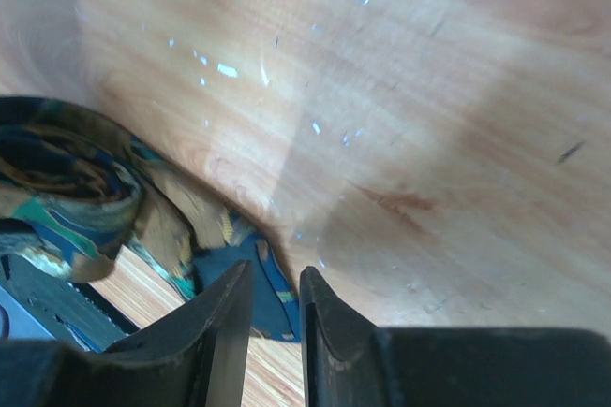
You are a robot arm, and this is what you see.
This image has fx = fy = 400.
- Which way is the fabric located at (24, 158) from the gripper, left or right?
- left
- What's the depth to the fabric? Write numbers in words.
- seventeen centimetres
